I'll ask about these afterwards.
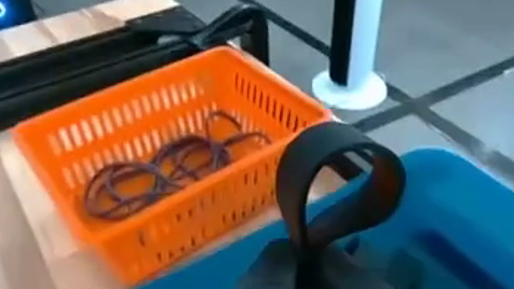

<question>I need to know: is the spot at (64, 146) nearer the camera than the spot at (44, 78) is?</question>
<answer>yep</answer>
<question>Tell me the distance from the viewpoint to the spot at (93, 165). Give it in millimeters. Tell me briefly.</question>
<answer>Estimated at 307 mm.</answer>
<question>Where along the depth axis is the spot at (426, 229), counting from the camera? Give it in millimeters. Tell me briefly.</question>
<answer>About 253 mm from the camera.</answer>
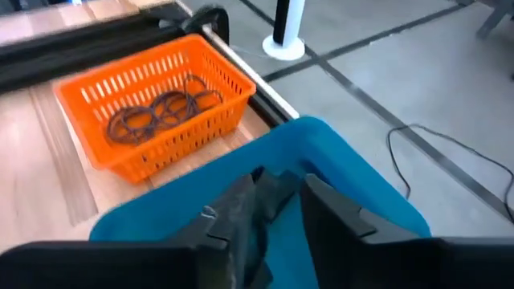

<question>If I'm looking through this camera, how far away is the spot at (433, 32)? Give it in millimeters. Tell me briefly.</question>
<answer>Maybe 2119 mm.</answer>
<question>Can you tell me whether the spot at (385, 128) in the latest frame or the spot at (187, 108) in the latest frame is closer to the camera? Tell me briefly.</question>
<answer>The spot at (187, 108) in the latest frame.</answer>
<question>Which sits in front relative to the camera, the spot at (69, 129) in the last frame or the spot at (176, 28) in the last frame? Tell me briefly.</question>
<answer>Going with the spot at (69, 129) in the last frame.</answer>
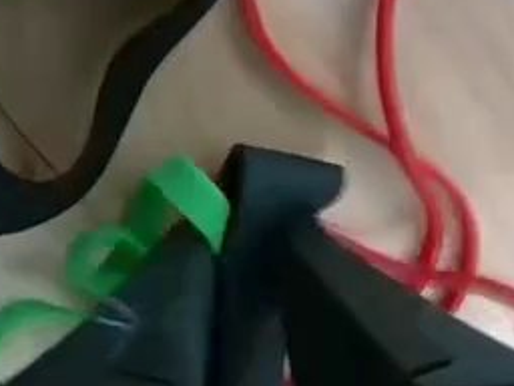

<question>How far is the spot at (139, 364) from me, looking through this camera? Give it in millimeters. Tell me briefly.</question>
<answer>Looks like 61 mm.</answer>
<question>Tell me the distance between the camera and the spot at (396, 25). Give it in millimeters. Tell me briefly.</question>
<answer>107 mm.</answer>
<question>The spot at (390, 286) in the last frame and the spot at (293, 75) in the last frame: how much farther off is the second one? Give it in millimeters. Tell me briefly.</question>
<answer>24 mm more distance.</answer>
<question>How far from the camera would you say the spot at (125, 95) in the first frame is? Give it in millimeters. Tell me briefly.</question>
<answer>Roughly 310 mm from the viewpoint.</answer>
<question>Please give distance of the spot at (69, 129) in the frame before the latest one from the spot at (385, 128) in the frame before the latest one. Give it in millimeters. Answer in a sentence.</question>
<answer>The distance is about 1487 mm.</answer>
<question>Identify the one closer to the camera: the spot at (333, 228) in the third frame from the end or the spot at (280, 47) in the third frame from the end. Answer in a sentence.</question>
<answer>The spot at (333, 228) in the third frame from the end is the nearer one.</answer>
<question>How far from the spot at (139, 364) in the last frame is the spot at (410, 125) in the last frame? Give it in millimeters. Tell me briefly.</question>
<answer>Approximately 71 mm.</answer>
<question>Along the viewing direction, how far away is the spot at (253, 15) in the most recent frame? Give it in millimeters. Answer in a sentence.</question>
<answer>The depth is 101 mm.</answer>
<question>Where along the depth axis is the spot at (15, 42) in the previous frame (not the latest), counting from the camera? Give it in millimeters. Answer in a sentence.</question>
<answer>It's about 328 mm away.</answer>
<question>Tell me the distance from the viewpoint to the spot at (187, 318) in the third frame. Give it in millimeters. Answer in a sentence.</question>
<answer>It's roughly 71 mm from the lens.</answer>
